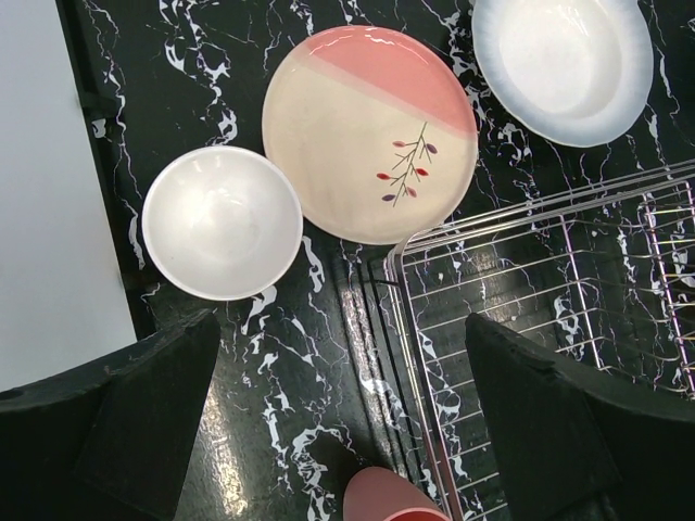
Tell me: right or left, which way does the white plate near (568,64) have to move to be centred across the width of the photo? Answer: left
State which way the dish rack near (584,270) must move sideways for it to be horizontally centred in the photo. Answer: left
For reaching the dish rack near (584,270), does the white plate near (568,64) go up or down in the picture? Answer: down
